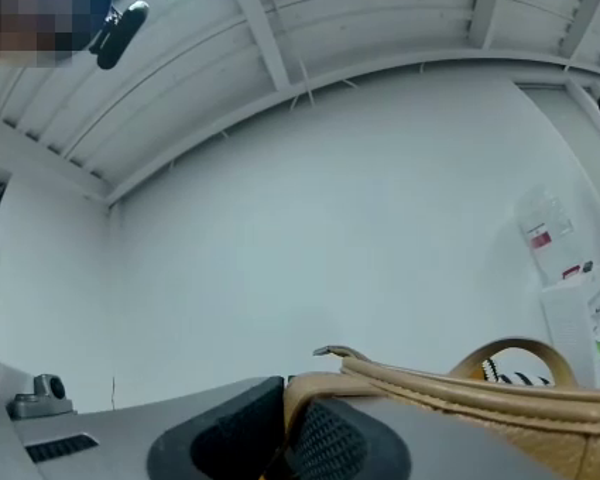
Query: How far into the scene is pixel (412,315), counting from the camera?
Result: 37.8 in
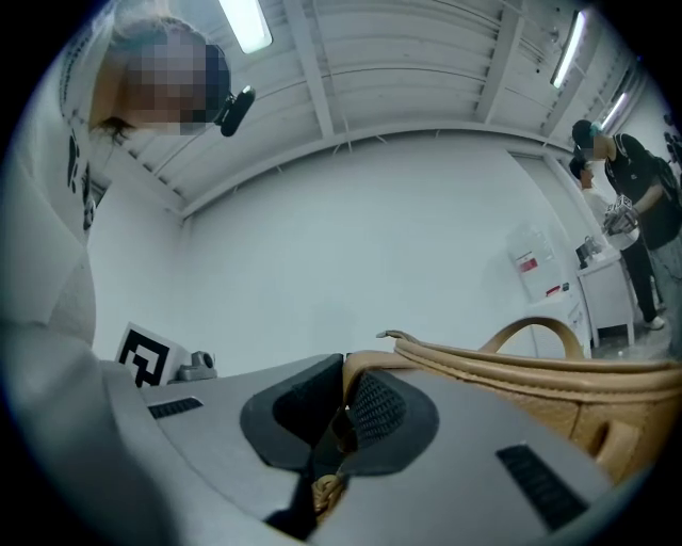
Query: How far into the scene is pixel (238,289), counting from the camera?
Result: 41.9 in
